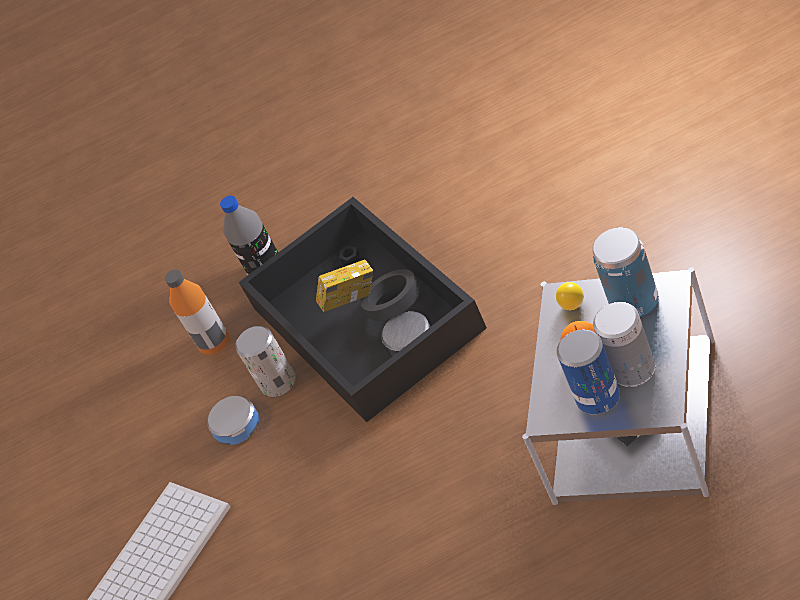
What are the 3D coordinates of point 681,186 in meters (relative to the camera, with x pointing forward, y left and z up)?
(2.920, -0.486, 0.196)

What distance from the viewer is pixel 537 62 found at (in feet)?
10.654

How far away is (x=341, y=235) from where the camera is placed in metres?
3.069

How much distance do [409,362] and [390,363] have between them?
0.121ft

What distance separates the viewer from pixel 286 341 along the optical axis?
2979 millimetres

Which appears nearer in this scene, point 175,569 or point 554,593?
point 554,593

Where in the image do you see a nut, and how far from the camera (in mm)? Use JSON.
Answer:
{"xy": [347, 253], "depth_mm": 3060}

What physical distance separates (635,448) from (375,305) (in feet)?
1.819

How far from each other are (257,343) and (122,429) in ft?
1.070

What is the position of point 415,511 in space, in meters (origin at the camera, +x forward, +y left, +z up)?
(2.652, -0.024, -0.332)

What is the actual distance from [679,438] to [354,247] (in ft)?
2.509

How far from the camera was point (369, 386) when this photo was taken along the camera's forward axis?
2.760 meters

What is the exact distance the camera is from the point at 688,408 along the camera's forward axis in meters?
2.594

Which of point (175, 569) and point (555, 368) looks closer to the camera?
point (555, 368)

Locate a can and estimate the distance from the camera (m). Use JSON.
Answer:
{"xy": [233, 420], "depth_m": 2.850}

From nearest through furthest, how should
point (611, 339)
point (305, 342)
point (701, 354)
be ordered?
1. point (611, 339)
2. point (701, 354)
3. point (305, 342)

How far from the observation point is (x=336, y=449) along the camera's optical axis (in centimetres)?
278.4

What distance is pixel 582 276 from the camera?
9.377ft

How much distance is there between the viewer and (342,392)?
2.810 m
